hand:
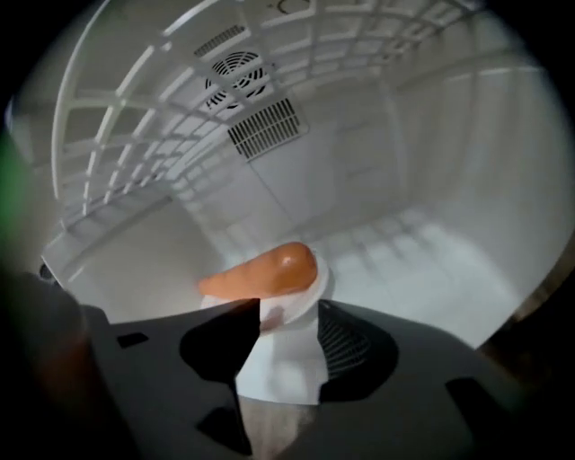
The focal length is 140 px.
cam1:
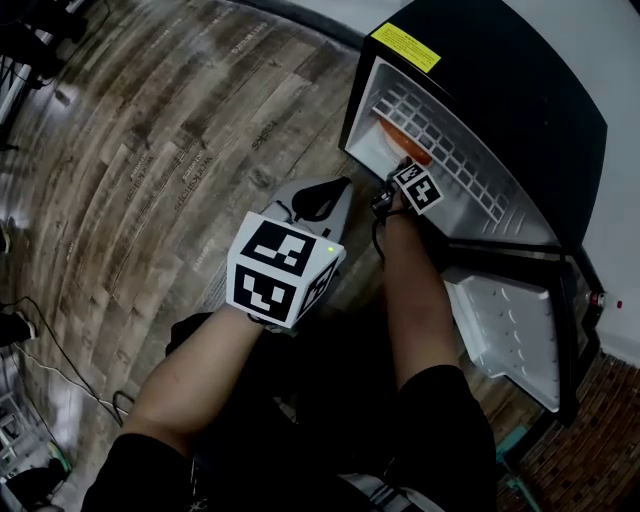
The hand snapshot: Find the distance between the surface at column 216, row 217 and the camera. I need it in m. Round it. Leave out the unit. 0.22
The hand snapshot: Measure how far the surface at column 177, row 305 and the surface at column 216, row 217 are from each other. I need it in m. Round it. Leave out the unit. 0.15
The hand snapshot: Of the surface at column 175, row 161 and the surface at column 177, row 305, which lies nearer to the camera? surface at column 177, row 305
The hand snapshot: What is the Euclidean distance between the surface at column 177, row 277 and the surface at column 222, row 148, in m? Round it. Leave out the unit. 0.18
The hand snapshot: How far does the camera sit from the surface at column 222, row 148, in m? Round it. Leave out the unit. 0.16
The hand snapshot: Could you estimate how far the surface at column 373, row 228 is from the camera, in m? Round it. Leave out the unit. 0.17
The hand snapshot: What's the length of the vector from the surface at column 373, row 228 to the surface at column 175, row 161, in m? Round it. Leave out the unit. 0.31
